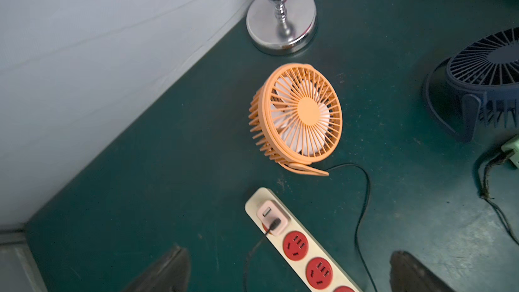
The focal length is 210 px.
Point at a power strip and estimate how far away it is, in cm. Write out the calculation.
Position in the image: (333, 288)
Edges: (295, 272), (322, 247)
Span in the image = √((322 - 295)² + (272 - 247)²) = 37 px
True span ≈ 4.8 cm
Depth = focal length × true span / span in the image = 210 × 4.8 / 37 = 27.2 cm
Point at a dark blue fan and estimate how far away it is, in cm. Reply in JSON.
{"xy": [517, 76], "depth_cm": 24.3}
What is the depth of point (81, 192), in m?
0.399
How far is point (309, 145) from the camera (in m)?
0.278
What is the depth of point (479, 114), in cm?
28.0
